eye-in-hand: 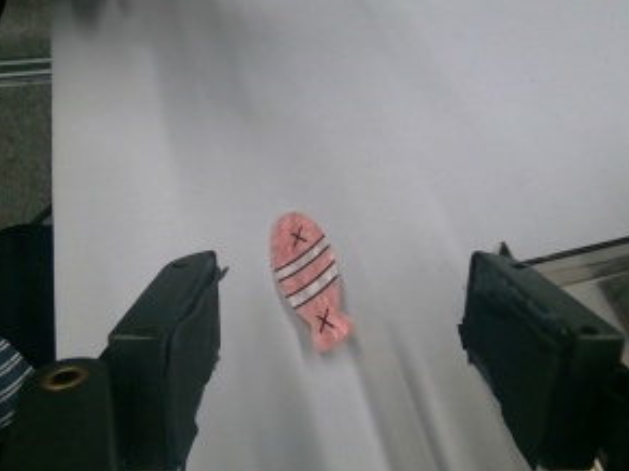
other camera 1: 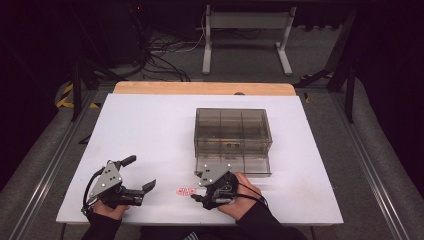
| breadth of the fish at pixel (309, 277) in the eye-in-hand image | 22 millimetres |
